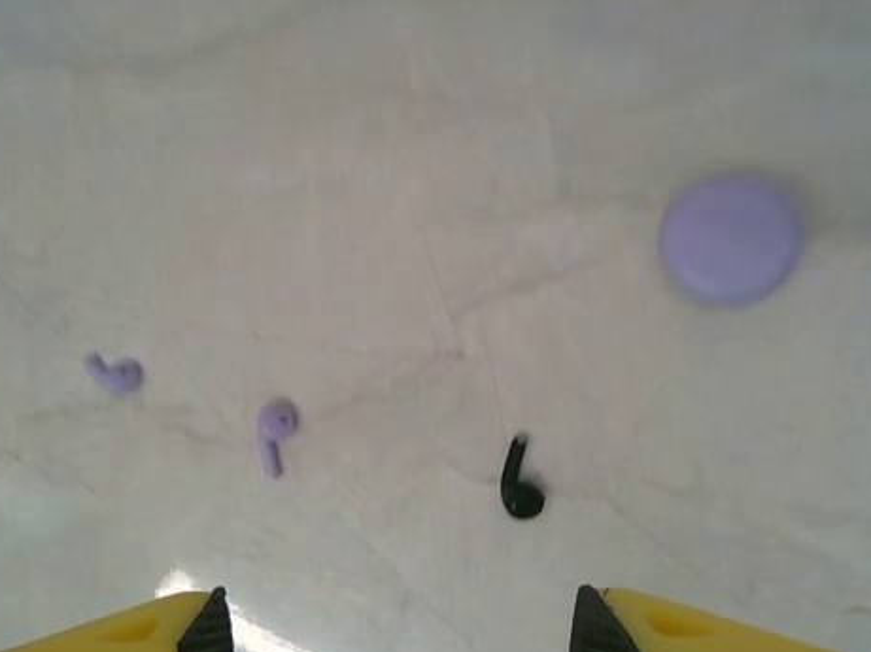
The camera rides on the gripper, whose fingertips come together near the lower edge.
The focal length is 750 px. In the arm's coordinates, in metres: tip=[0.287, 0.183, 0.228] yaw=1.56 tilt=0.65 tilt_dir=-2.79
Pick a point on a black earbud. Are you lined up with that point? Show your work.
Black earbud: at (520, 496)
Where the gripper would land if lowered vertically: (539, 510)
Error right in the image ≈ -0.007 m
Error up in the image ≈ 0.006 m
Image right, in the arm's axes = (cos(yaw), sin(yaw)) = (cos(1.56), sin(1.56)) = (0.011, 1.000)
Image up, in the arm's axes = (-sin(yaw), cos(yaw)) = (-1.000, 0.011)
Move = error right * image right + error up * image up = -0.007 * (0.011, 1.000) + 0.006 * (-1.000, 0.011) = (-0.006, -0.007) m
New position = tip + move = (0.287, 0.183) + (-0.006, -0.007) = (0.281, 0.176) m
Length of the move = sqrt((-0.006)^2 + (-0.007)^2) = 0.009 m
Lined up (within 0.02 m)? 0.009 < 0.02, so yes
